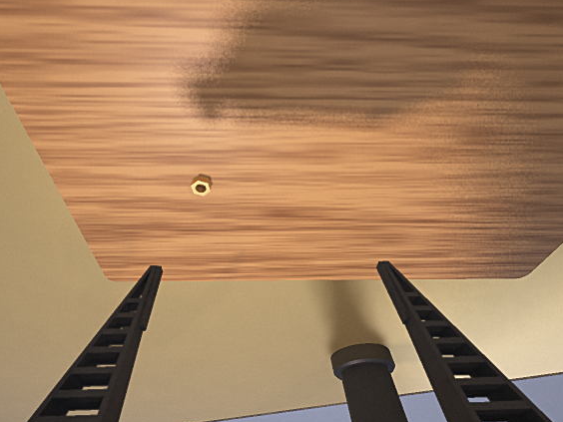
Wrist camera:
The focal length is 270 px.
The nut @ (x=200, y=189) — left of the gripper or not?
a) No
b) Yes
Answer:
b) Yes
What forward distance along the gripper's axis separates the fingertips from the nut @ (x=200, y=189)?
a) 6.0 centimetres
b) 9.3 centimetres
Answer:
b) 9.3 centimetres
What is the lateral distance, with direction, from the gripper tips to the surface at (x=224, y=174)?
a) 2.7 centimetres left
b) 2.7 centimetres right
Answer:
a) 2.7 centimetres left
distance from fingertips to the surface at (x=264, y=332)?
a) 64.9 centimetres
b) 29.9 centimetres
Answer:
b) 29.9 centimetres
If the gripper moves 6 centimetres in the direction it points, is it still short of the surface at (x=224, y=174), or not?
a) Yes
b) No
Answer:
a) Yes
